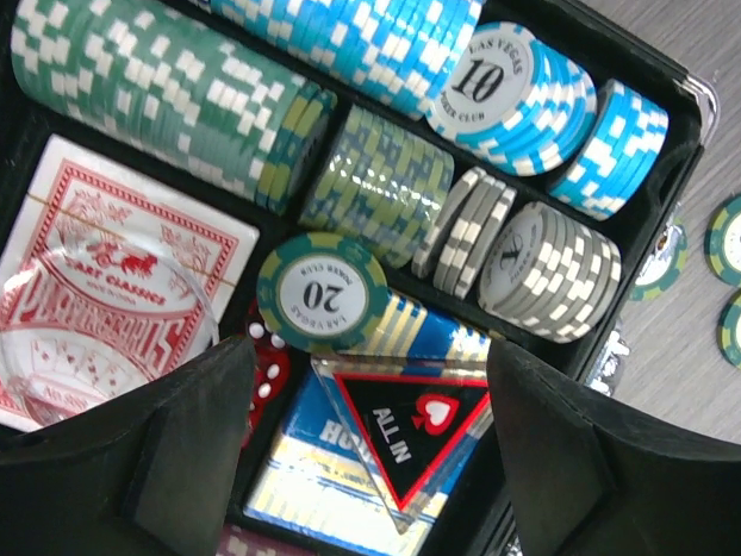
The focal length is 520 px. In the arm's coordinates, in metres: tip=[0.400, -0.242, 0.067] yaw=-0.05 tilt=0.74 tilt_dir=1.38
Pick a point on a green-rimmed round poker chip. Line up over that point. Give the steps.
Green-rimmed round poker chip: at (323, 287)
Spot straight below the gripper: (362, 336)
Gap right in the image ~ -0.012 m
Gap up in the image ~ 0.016 m
Image right, in the arm's axes = (cos(yaw), sin(yaw)) = (cos(-0.05), sin(-0.05)) = (0.999, -0.050)
Image up, in the arm's axes = (-sin(yaw), cos(yaw)) = (0.050, 0.999)
Move = gap right * image right + gap up * image up = -0.012 * (0.999, -0.050) + 0.016 * (0.050, 0.999) = (-0.011, 0.017) m
New position = tip + move = (0.400, -0.242) + (-0.011, 0.017) = (0.389, -0.225) m
Distance to move = sqrt((-0.011)**2 + 0.017**2) = 0.02025 m
Already lined up (within 0.02 m)? 0.02025 >= 0.02, so no
